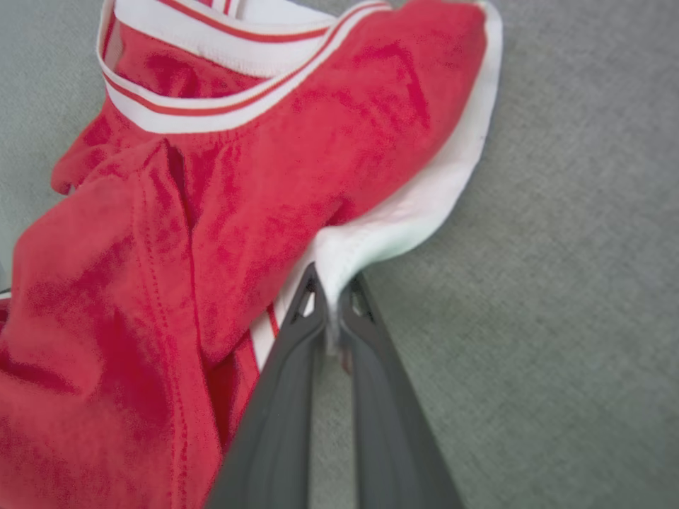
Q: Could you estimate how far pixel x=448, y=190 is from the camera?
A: Estimated at 0.111 meters.
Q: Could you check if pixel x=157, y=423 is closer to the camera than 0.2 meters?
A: yes
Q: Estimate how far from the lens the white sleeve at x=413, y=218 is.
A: That's 0.103 meters.
